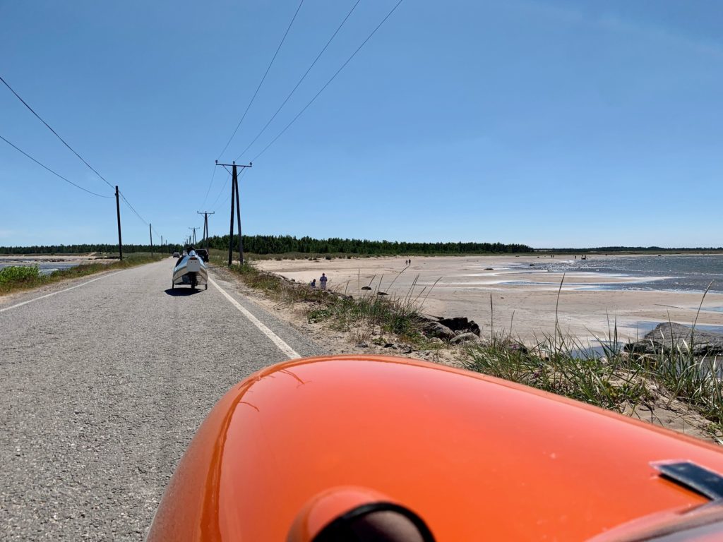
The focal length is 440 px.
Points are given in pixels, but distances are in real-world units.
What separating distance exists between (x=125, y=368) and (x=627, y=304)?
16929 mm

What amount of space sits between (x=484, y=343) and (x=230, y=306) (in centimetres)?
645

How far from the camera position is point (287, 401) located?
154 centimetres

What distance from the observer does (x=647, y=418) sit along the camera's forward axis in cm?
346

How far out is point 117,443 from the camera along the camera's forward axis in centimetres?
300

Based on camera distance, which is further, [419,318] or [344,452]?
[419,318]

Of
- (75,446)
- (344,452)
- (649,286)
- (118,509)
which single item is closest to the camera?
(344,452)

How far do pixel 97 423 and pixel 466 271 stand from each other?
128 ft

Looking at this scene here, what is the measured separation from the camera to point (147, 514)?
87.5 inches

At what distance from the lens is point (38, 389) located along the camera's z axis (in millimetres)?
4109

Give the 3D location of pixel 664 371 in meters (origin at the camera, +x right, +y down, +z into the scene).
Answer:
(2.91, 0.97, 4.26)

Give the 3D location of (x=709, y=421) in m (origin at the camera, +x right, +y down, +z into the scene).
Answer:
(2.66, 1.15, 3.38)

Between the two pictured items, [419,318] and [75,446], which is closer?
[75,446]

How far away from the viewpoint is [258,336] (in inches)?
265

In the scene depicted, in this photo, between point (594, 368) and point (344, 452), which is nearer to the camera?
point (344, 452)

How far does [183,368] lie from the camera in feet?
15.9

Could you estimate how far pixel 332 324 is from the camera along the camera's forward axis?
7.92 meters

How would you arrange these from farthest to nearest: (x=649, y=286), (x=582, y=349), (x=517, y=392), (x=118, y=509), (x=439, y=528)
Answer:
1. (x=649, y=286)
2. (x=582, y=349)
3. (x=118, y=509)
4. (x=517, y=392)
5. (x=439, y=528)

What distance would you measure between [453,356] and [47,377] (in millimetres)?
4509

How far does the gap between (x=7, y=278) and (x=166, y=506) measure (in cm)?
1896

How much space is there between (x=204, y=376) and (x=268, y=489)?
3.83 meters

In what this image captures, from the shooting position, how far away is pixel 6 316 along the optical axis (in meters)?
8.38

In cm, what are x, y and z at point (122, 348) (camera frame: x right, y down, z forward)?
(-314, 102, 582)
